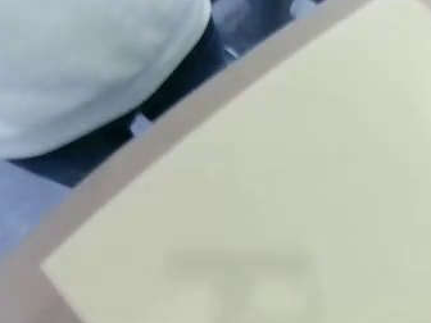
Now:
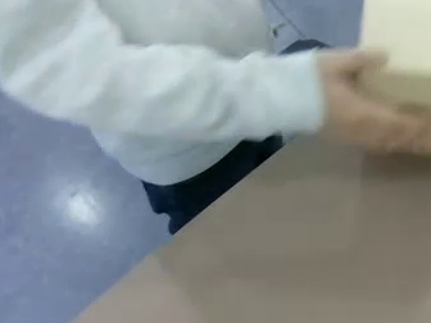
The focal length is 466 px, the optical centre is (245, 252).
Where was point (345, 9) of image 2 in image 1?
out of view
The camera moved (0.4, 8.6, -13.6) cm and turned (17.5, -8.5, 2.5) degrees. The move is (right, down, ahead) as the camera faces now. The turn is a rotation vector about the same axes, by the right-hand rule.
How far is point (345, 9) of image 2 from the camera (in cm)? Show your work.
Same point in image 1: out of view, so can't triangulate
Estimated depth ≈ 202.2 cm
